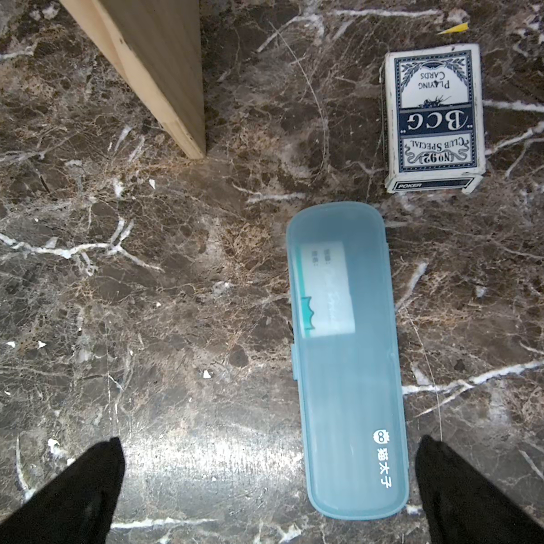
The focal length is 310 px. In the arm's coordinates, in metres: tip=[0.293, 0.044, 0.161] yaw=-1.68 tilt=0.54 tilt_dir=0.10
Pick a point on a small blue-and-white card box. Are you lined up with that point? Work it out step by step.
Small blue-and-white card box: pixel (433, 117)
Going straight down, the gripper lands at: (290, 359)
Error right in the picture: about 0.105 m
Error up in the picture: about 0.169 m
Picture right, in the arm's axes = (cos(yaw), sin(yaw)) = (cos(-1.68), sin(-1.68)) = (-0.109, -0.994)
Picture up, in the arm's axes = (-sin(yaw), cos(yaw)) = (0.994, -0.109)
Move = error right * picture right + error up * picture up = 0.105 * (-0.109, -0.994) + 0.169 * (0.994, -0.109) = (0.157, -0.123) m
New position = tip + move = (0.293, 0.044) + (0.157, -0.123) = (0.450, -0.079) m
Length of the move = sqrt(0.157^2 + (-0.123)^2) = 0.199 m
Lined up (within 0.02 m)? 0.199 >= 0.02, so no
